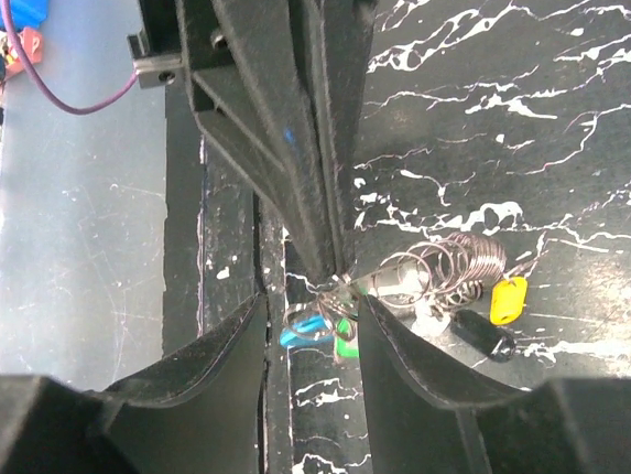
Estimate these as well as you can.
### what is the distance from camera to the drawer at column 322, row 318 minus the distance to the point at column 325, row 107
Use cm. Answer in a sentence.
I can't tell, because I don't see any drawer.

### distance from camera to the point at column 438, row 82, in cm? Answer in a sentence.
The range from the camera to the point at column 438, row 82 is 35.9 centimetres.

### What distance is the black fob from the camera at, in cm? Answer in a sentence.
The camera is separated from the black fob by 31.2 centimetres.

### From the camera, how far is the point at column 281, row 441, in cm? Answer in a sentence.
The camera's distance to the point at column 281, row 441 comes out to 37.2 centimetres.

